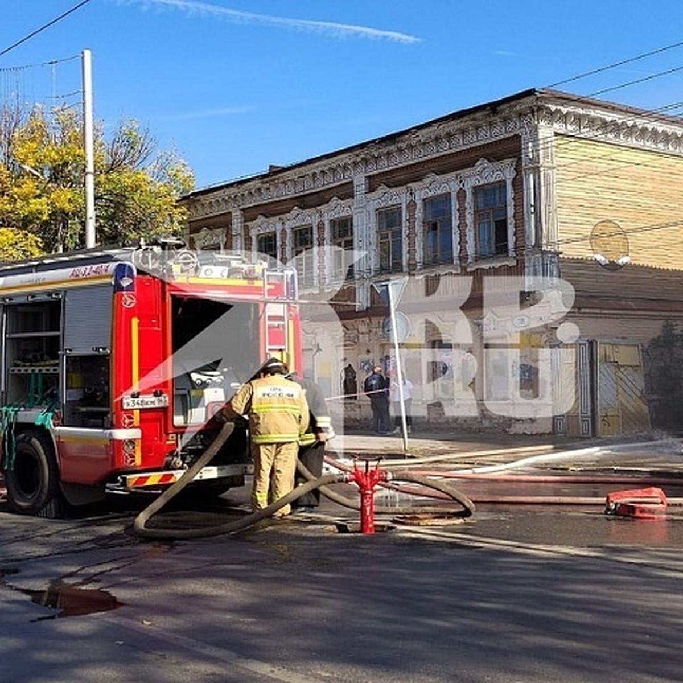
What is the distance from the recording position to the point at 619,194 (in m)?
25.0

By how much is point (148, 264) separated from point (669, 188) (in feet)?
62.6

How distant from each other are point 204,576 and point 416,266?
63.8ft

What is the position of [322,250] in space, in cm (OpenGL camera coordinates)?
(-56, 266, -3011)

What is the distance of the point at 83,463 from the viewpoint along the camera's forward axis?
34.0 feet

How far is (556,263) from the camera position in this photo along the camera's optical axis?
23328 mm

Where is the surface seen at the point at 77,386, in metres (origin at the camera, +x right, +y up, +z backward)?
(-2.75, -0.47, -10.66)

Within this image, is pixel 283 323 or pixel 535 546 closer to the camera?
pixel 535 546

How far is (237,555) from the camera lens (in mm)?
8664

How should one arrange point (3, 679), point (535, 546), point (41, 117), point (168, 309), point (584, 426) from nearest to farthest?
point (3, 679) < point (535, 546) < point (168, 309) < point (584, 426) < point (41, 117)

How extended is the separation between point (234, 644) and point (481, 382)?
19337 mm

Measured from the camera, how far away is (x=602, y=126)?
24.5 m

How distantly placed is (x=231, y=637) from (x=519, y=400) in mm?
18299

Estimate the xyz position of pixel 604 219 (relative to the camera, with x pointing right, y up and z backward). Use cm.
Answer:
(629, 292, -2450)

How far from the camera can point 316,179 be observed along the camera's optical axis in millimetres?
30016

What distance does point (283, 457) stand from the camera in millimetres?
10109

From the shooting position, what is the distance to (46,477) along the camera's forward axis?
1089 centimetres

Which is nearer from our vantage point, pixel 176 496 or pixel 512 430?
pixel 176 496

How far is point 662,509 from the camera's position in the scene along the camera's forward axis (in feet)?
34.5

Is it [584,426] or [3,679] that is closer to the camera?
[3,679]

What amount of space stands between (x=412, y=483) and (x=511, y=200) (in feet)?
45.5

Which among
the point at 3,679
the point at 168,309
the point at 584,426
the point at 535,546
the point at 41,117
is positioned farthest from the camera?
the point at 41,117

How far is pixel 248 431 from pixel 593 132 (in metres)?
16.5
